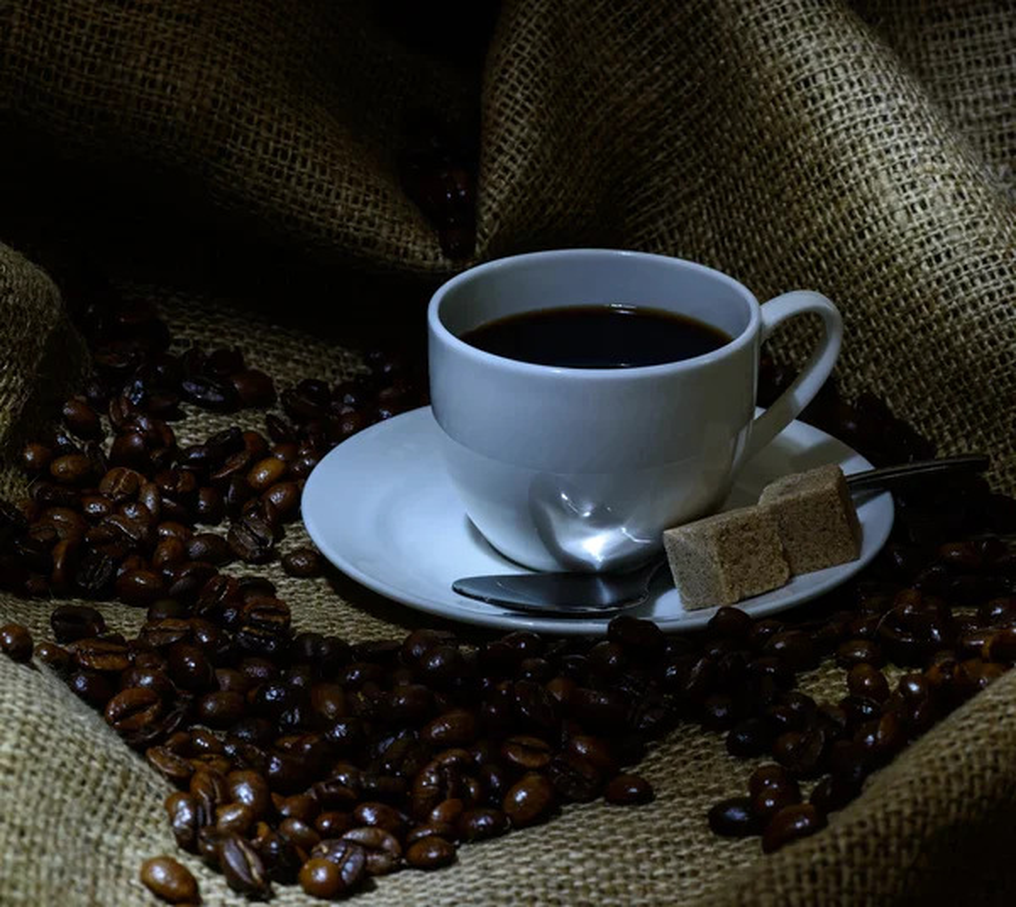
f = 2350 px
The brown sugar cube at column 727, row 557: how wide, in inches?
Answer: Maybe 1.1 inches.
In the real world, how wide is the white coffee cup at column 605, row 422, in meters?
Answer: Around 0.100 meters across.
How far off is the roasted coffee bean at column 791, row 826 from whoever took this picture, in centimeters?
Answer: The depth is 49.1 centimeters.
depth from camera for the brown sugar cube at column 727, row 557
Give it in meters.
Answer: 0.563 meters.
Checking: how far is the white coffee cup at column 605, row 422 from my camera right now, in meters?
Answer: It's about 0.559 meters away.
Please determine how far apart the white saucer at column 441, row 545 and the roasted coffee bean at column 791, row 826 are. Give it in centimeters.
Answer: About 14.8 centimeters, straight-line.
